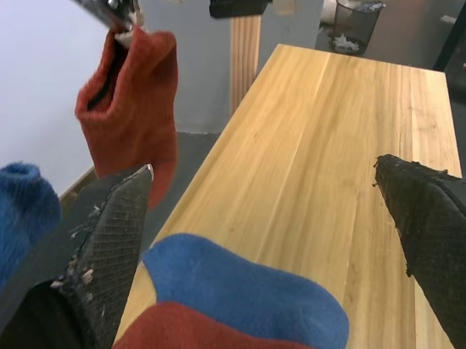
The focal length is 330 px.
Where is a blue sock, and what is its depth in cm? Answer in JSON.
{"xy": [258, 300], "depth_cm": 27.4}
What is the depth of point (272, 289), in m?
0.278
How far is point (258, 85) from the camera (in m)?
0.492
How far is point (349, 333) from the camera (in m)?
0.261
